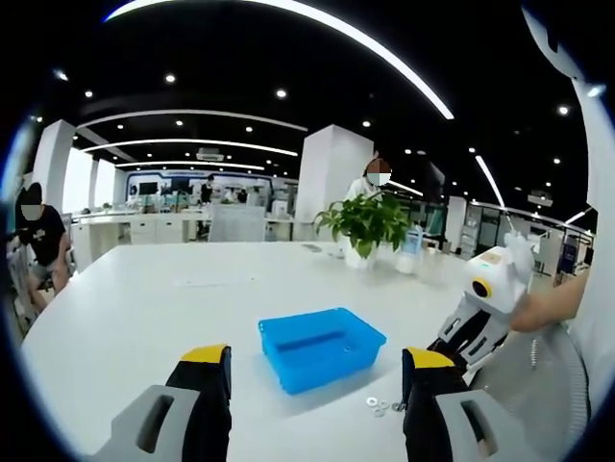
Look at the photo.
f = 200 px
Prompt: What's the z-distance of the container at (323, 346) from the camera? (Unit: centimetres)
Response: 32.7

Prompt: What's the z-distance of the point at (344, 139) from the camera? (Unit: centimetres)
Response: 313.1

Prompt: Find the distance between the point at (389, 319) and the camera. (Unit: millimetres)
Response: 449

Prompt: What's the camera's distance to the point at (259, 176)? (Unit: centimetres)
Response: 510.3

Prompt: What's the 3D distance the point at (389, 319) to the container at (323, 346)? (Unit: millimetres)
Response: 204

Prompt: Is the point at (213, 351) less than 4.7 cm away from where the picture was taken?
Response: no

